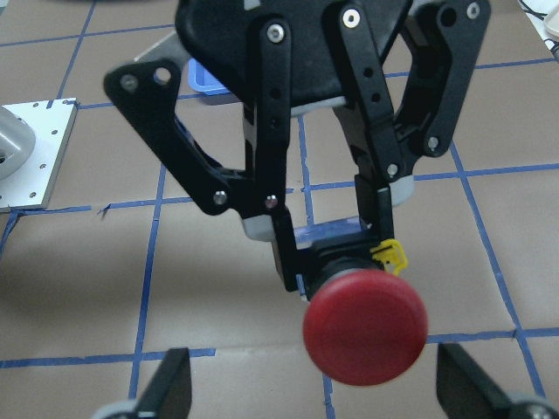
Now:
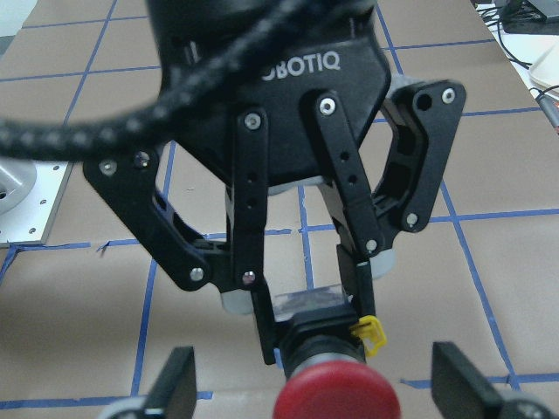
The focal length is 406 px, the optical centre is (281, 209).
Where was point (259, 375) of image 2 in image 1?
[262, 332]
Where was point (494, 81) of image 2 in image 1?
[507, 32]
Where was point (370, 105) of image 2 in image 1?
moved
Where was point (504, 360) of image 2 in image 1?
[511, 316]
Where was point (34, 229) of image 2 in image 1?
[34, 193]
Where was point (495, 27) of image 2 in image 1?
out of view
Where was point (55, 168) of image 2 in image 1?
[53, 132]
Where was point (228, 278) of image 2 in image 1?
moved
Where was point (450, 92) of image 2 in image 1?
moved
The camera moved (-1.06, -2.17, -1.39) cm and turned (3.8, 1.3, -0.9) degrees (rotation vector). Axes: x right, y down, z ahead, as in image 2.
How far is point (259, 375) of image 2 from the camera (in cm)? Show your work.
Same point in image 1: (262, 332)
Lens distortion: small
Corrected for the turn = (262, 332) rotated by (-3.8, -1.3, 0.9) degrees = (250, 362)
Parallax in y = 362 - 375 = -13 px
Pixels from centre = 362 - 209 = 153 px
Depth = (focal length * move down - pixels from centre * move ahead) / parallax = (406 * (-2.17) - 153 * (-1.39)) / (-13) = (-881.02 - (-212.67)) / (-13) = -668.35 / (-13) = 51.4 cm
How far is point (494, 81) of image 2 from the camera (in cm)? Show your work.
Same point in image 1: (507, 32)
Lens distortion: small
Corrected for the turn = (507, 32) rotated by (-3.8, -1.3, 0.9) degrees = (492, 68)
Parallax in y = 68 - 81 = -13 px
Pixels from centre = 68 - 209 = -141 px
Depth = (focal length * move down - pixels from centre * move ahead) / parallax = (406 * (-2.17) - (-141) * (-1.39)) / (-13) = (-881.02 - 195.99) / (-13) = -1077.01 / (-13) = 82.8 cm
